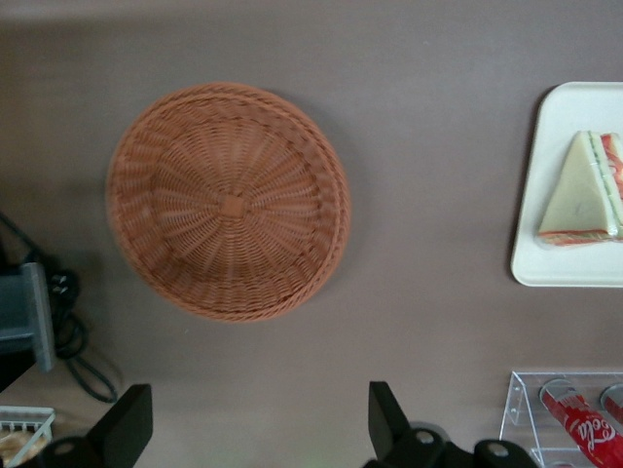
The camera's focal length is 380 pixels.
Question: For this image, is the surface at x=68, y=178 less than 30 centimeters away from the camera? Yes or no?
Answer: no

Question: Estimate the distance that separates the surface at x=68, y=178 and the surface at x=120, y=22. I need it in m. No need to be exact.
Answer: 0.21 meters

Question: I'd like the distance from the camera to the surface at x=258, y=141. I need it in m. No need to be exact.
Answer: 0.47 meters

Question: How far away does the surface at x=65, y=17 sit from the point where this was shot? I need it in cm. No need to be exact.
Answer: 44 centimeters

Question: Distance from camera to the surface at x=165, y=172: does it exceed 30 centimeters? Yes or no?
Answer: yes

